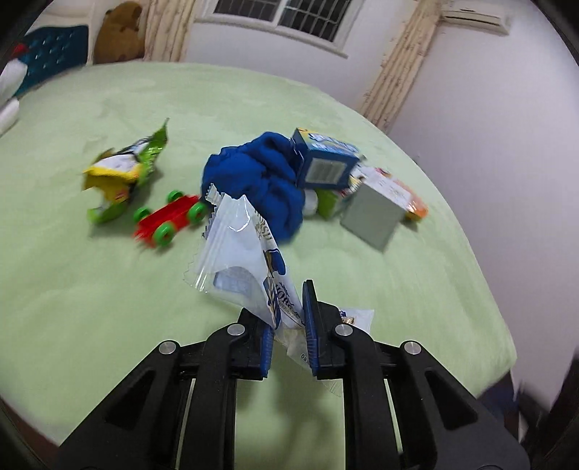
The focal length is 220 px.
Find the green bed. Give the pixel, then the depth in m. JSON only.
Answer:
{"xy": [108, 289], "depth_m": 0.121}

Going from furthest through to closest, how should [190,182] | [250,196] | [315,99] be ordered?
[315,99]
[190,182]
[250,196]

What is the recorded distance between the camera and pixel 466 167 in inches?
50.61

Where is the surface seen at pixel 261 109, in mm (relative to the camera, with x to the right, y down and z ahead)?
(-81, -337, 523)

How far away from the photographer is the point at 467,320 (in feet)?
0.694

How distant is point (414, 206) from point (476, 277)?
190 mm

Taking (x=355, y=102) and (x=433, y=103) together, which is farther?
(x=355, y=102)

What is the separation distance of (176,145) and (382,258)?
0.319m

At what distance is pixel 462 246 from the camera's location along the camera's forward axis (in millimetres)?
353

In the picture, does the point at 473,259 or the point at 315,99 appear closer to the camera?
the point at 473,259

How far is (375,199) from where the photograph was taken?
22.9 centimetres

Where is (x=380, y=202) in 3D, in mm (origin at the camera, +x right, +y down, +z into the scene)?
(97, -36, 227)

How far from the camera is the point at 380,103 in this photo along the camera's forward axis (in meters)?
1.916

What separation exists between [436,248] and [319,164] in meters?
0.237

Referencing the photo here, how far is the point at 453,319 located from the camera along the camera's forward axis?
20.6 cm

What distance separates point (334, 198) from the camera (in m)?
0.246

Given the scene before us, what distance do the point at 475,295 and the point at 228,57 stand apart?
7.789ft

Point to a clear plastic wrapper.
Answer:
(246, 260)

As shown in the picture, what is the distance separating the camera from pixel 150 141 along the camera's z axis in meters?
0.192
